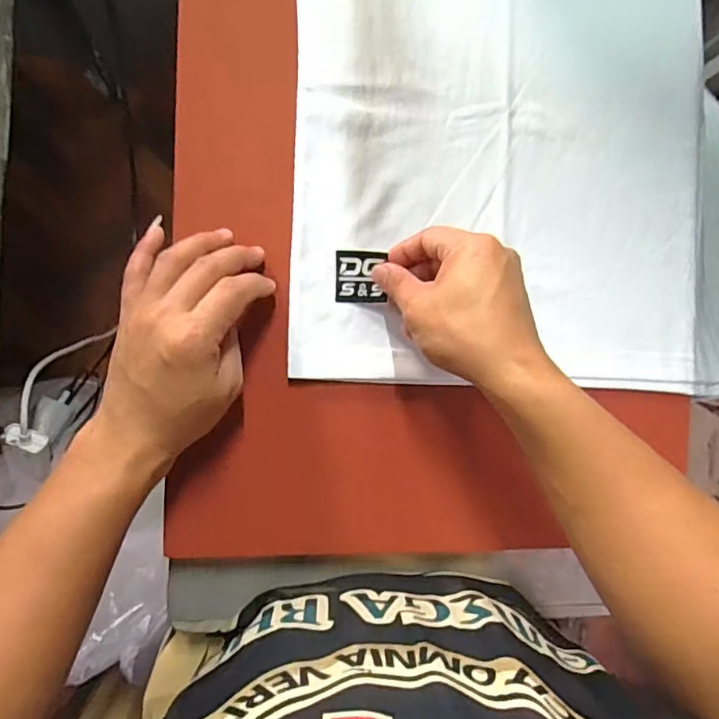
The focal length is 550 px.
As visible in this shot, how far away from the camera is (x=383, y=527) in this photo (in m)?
0.42

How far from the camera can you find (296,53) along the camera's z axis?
391 mm

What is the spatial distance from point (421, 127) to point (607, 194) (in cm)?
15.5

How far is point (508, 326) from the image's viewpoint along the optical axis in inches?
12.30

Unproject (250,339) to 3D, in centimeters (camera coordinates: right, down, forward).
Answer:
(-7.6, -1.4, 38.4)

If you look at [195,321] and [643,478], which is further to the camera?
[195,321]

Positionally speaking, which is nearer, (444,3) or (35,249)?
(444,3)

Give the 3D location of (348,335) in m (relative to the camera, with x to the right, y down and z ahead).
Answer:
(-0.008, -0.018, 0.396)

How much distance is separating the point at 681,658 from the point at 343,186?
34.8cm

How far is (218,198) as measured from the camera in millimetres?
385

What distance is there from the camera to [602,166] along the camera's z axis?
0.42 meters

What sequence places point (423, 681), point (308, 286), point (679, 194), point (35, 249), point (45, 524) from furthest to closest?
point (35, 249) → point (679, 194) → point (308, 286) → point (45, 524) → point (423, 681)

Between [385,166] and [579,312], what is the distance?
0.18 metres

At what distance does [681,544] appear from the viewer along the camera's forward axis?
27.5 centimetres

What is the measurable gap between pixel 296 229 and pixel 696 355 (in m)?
0.33

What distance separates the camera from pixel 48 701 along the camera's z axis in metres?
0.30

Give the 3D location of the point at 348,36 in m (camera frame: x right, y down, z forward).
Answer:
(-0.008, -0.236, 0.399)

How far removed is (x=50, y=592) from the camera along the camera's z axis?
29.5 centimetres

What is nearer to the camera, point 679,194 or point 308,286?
point 308,286

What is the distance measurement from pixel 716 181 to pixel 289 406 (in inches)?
18.48

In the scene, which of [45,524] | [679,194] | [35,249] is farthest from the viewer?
[35,249]

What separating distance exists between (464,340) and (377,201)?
0.14 m

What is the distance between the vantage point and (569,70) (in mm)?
421
